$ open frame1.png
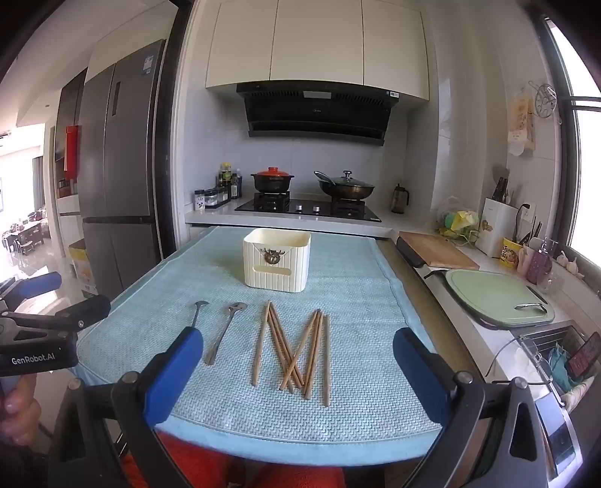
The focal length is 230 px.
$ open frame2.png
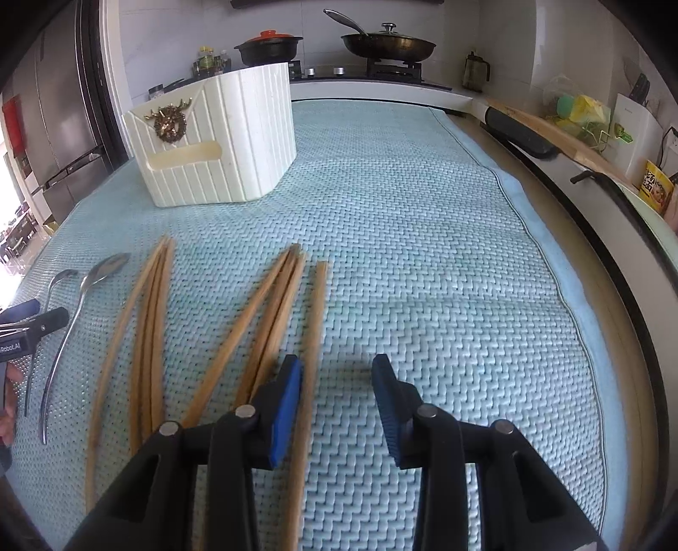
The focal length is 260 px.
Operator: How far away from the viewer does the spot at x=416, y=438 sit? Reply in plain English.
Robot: 6.5 cm, roughly.
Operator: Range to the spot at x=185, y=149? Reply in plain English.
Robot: Depth: 18.0 cm.
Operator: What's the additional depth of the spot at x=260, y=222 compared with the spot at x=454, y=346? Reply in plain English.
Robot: By about 6.9 cm.
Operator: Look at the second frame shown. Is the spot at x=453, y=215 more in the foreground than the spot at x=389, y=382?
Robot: no
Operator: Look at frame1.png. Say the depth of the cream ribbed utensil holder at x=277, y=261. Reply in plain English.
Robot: Somewhere near 55.0 cm.
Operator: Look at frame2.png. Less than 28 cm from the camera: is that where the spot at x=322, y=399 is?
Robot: yes
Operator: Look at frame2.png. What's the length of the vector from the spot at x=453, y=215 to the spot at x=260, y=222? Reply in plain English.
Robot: Just about 16.6 cm.
